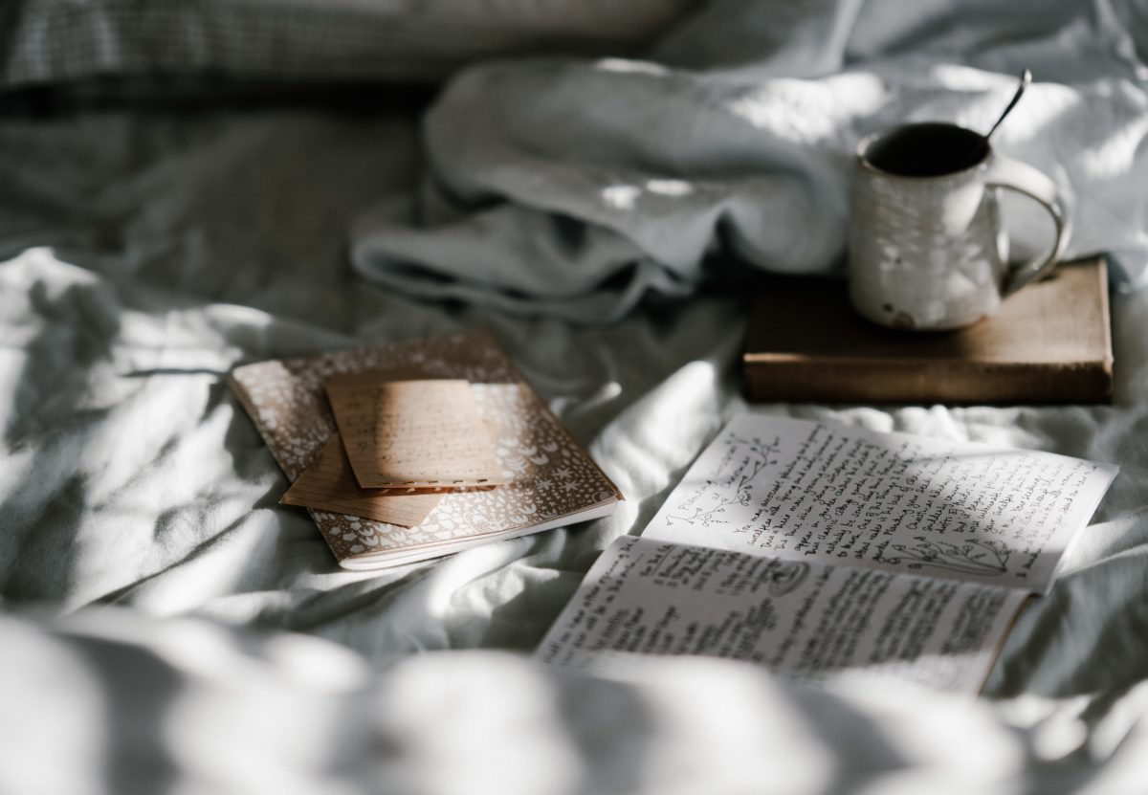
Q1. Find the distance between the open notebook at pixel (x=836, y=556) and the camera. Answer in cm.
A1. 79.2

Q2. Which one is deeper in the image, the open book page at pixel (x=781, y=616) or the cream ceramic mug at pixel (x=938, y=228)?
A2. cream ceramic mug

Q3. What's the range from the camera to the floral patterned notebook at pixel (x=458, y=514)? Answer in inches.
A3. 32.7

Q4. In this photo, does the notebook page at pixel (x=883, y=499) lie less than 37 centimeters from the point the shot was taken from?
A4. nope

